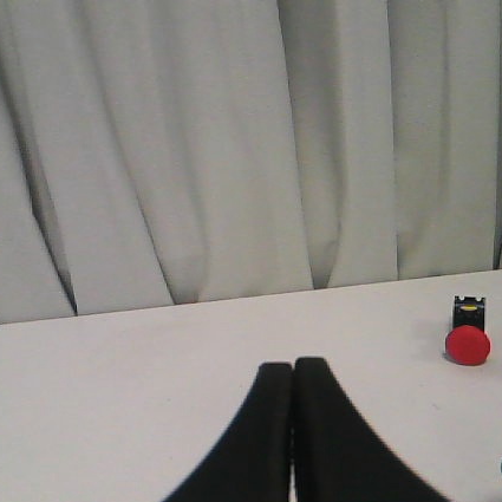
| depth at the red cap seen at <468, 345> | 511 millimeters |
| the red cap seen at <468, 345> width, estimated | 37 millimeters |
